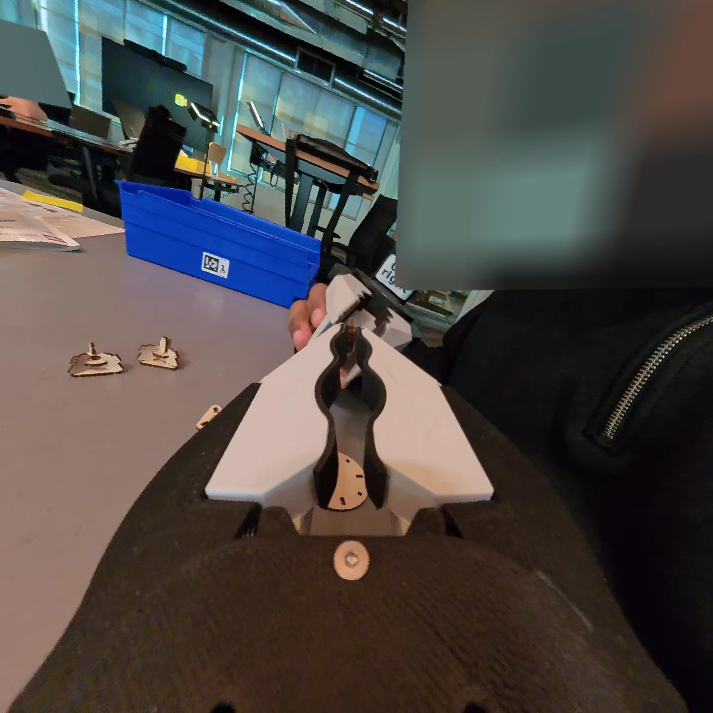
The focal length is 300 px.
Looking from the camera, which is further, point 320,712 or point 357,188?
point 357,188

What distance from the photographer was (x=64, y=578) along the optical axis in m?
0.128

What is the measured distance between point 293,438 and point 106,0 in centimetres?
783.9

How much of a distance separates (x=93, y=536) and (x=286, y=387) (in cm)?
13.9

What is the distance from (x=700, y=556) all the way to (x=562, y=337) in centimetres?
15.3

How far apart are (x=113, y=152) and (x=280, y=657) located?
10.210 feet

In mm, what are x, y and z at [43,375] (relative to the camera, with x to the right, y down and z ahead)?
(-225, 14, 214)

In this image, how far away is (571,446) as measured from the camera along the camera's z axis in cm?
20.2

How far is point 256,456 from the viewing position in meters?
0.072

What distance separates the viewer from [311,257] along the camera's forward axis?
633mm

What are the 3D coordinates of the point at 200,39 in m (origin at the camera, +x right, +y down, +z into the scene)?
(-2.495, -5.083, 4.792)

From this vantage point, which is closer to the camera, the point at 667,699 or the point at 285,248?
the point at 667,699

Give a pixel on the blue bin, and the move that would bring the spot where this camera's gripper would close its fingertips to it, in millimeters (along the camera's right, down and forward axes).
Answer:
(216, 239), offset (-211, -162, 298)

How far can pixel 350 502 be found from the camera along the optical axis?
209 mm

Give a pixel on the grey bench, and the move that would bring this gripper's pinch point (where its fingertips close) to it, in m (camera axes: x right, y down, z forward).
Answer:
(116, 443), offset (-0.152, 0.070, 0.037)

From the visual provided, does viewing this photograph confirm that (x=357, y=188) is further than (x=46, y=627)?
Yes

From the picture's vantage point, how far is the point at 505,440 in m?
0.076

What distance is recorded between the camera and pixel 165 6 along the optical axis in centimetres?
432.1

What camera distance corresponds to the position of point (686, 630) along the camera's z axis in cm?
12.4

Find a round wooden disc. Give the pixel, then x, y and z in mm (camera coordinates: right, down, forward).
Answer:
(345,486), at (-8, 96, 220)
